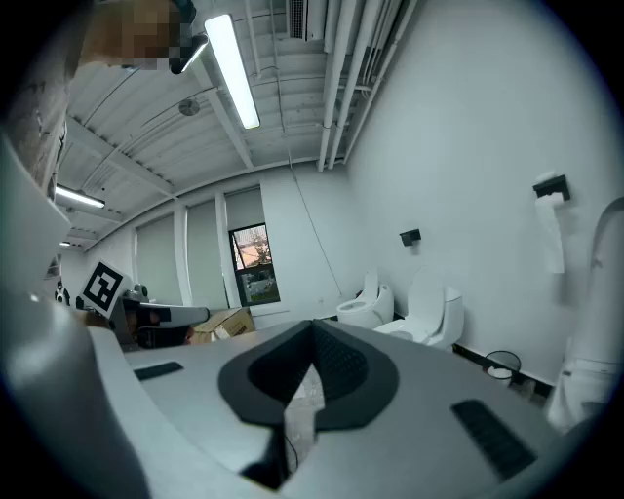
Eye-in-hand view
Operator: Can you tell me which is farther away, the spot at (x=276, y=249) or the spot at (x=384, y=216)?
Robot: the spot at (x=276, y=249)
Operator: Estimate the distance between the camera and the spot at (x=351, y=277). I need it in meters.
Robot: approximately 2.2m
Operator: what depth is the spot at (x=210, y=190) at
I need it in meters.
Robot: approximately 2.3m
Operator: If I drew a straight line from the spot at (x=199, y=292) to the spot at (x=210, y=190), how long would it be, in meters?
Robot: approximately 1.9m
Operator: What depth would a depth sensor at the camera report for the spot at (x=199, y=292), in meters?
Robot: approximately 2.2m
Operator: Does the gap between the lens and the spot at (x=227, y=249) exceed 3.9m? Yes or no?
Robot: no
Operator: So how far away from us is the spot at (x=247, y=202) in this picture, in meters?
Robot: approximately 2.5m
